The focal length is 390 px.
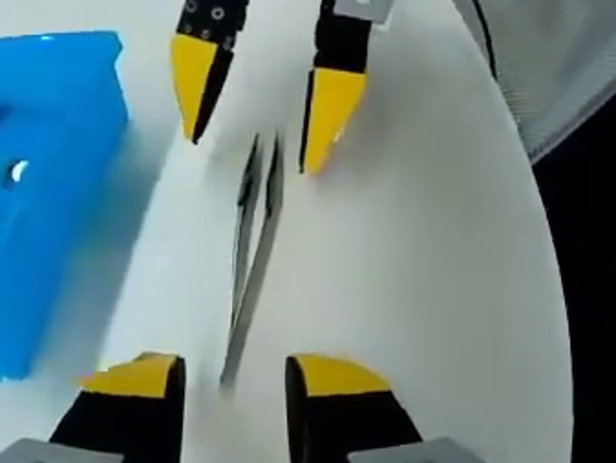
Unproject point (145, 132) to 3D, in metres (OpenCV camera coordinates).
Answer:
(-0.087, -0.053, 0.190)

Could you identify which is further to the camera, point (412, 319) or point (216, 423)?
point (412, 319)

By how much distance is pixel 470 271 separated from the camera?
173mm

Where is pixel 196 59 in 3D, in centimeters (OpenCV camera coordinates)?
(-4.6, -7.3, 14.7)

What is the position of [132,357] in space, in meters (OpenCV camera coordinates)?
(-0.065, 0.051, 0.133)

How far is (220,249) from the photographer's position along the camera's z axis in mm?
162

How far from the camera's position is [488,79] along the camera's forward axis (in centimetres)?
25.5

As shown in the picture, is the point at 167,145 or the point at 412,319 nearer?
the point at 412,319

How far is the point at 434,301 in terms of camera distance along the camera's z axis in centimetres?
16.4

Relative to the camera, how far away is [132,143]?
0.606 feet

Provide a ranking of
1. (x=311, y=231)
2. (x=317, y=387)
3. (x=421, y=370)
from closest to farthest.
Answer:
(x=317, y=387)
(x=421, y=370)
(x=311, y=231)

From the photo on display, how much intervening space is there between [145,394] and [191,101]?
4.81 inches

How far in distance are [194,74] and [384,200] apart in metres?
0.106

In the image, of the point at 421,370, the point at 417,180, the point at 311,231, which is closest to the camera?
the point at 421,370

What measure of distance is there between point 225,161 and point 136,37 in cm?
14.1

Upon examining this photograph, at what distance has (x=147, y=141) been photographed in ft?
0.612

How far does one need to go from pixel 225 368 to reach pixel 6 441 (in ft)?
0.323

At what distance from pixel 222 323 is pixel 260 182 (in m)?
0.071

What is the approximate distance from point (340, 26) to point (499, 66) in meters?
0.198

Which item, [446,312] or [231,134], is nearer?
[446,312]

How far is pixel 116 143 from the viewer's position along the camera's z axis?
180mm

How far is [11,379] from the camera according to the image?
116mm

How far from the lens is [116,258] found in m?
0.152
